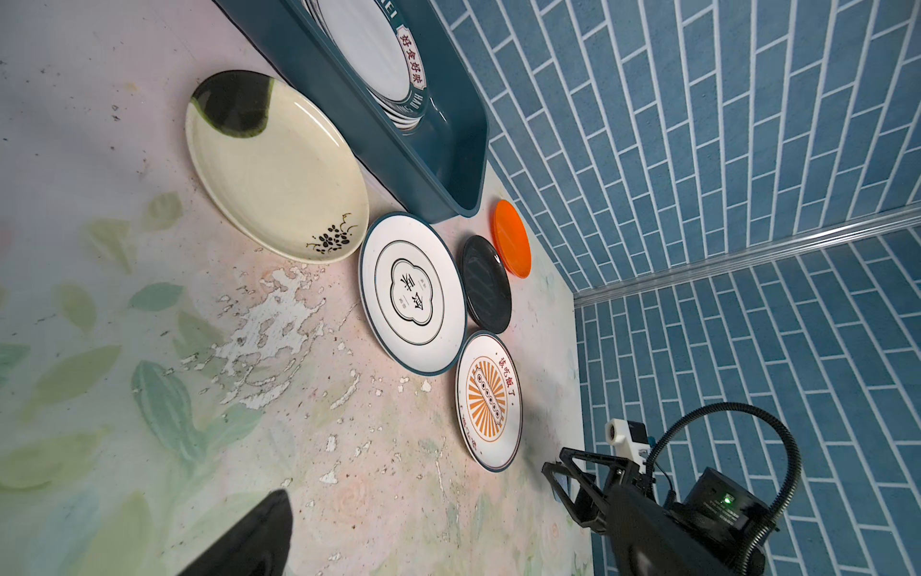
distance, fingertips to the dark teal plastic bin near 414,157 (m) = 0.304
